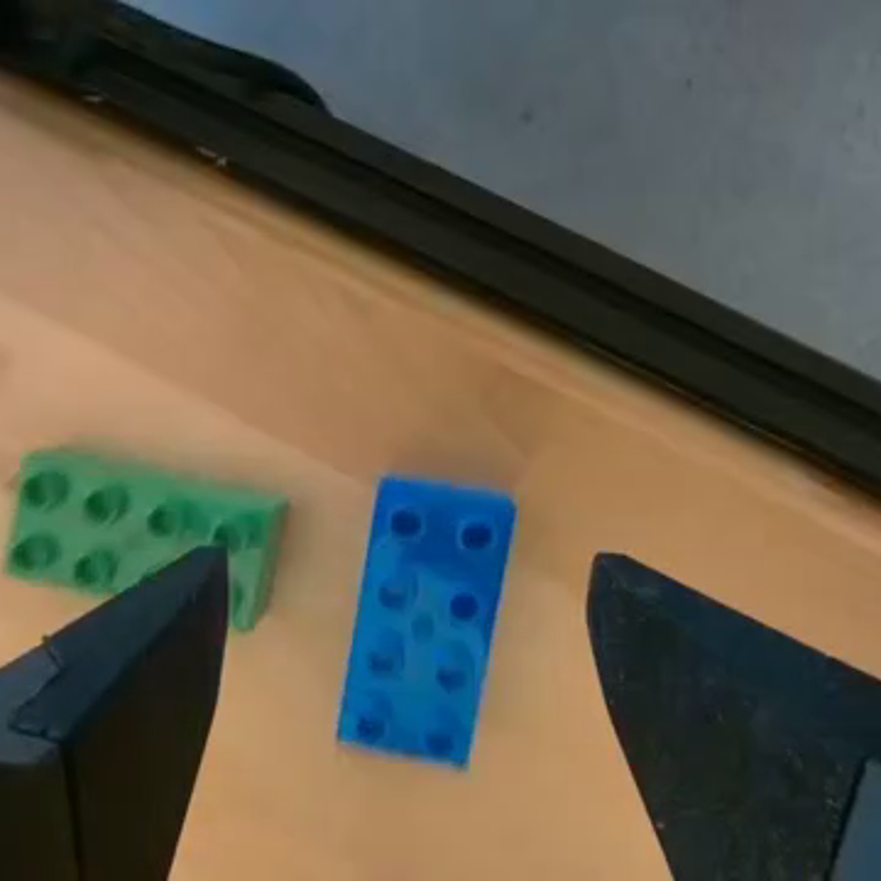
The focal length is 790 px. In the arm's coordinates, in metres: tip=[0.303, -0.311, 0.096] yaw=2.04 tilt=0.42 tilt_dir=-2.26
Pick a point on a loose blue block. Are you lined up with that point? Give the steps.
Loose blue block: pixel (424, 615)
Where the gripper would land: (447, 536)
Error right in the image ≈ -0.005 m
Error up in the image ≈ -0.020 m
Image right, in the arm's axes = (cos(yaw), sin(yaw)) = (cos(2.04), sin(2.04)) = (-0.452, 0.892)
Image up, in the arm's axes = (-sin(yaw), cos(yaw)) = (-0.892, -0.452)
Move = error right · image right + error up · image up = -0.005 · (-0.452, 0.892) + (-0.020) · (-0.892, -0.452) = (0.020, 0.005) m
New position = tip + move = (0.303, -0.311) + (0.020, 0.005) = (0.323, -0.306) m
Distance to move = √(0.020² + 0.005²) = 0.021 m
Lined up (within 0.02 m)? 0.021 ≥ 0.02, so no
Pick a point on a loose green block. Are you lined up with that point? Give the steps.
Loose green block: pixel (145, 529)
Where the gripper would land: (447, 536)
Error right in the image ≈ -0.080 m
Error up in the image ≈ 0.000 m
Image right, in the arm's axes = (cos(yaw), sin(yaw)) = (cos(2.04), sin(2.04)) = (-0.452, 0.892)
Image up, in the arm's axes = (-sin(yaw), cos(yaw)) = (-0.892, -0.452)
Move = error right · image right + error up · image up = -0.080 · (-0.452, 0.892) + 0.000 · (-0.892, -0.452) = (0.036, -0.071) m
New position = tip + move = (0.303, -0.311) + (0.036, -0.071) = (0.339, -0.382) m
Distance to move = √(0.036² + (-0.071)²) = 0.080 m
Lined up (within 0.02 m)? 0.080 ≥ 0.02, so no
